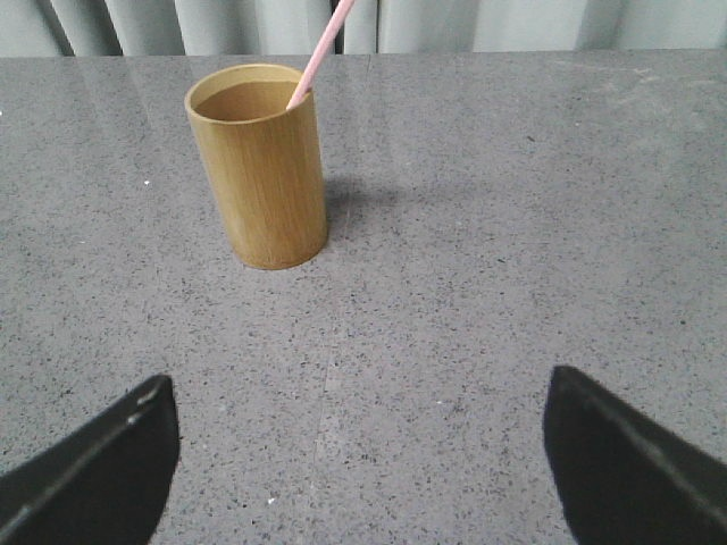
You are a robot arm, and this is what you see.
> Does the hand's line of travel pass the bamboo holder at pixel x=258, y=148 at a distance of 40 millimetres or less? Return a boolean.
False
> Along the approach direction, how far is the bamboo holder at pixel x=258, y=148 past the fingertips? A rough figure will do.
10 inches.
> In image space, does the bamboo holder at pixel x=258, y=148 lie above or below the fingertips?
Above.
